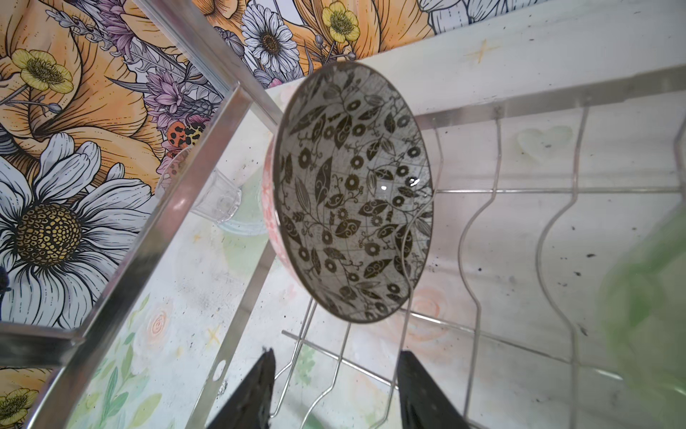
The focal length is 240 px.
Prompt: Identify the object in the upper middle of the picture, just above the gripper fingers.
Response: A bowl

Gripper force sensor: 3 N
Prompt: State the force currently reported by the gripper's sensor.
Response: The gripper force sensor reads 3 N.

Prompt: Give the depth of the spot at pixel (113,24) relative to the camera. [m]
Response: 0.452

Prompt: How far would I have to move to get from the spot at pixel (55,369) to the bowl seen at (352,192) in a straight line (m)?
Response: 0.166

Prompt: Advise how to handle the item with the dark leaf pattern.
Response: Grip its rim gently.

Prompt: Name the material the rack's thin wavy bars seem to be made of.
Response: Metal wire

Prompt: I want to know how far the bowl seen at (352,192) is from the camera. [m]
Response: 0.172

